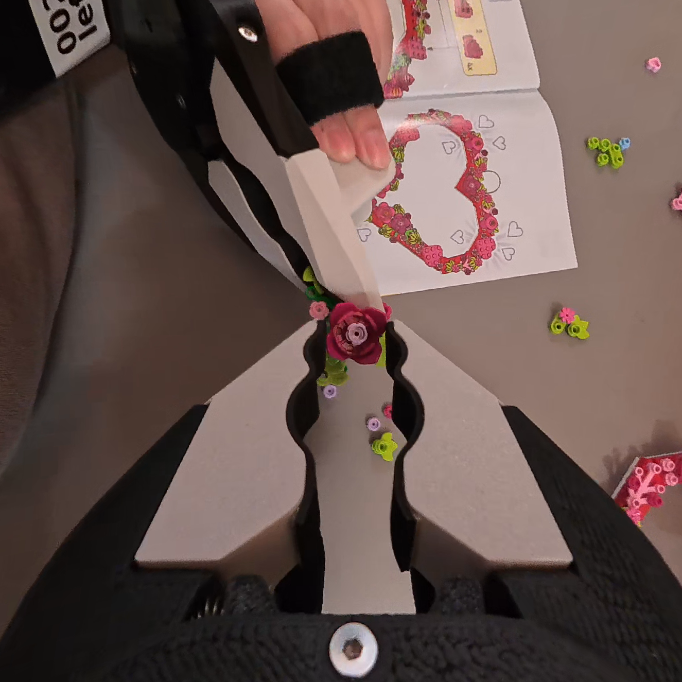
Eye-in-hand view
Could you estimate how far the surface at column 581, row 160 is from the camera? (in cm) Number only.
27.7
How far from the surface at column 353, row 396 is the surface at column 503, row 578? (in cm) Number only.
17.9
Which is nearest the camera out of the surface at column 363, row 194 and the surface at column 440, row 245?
surface at column 363, row 194
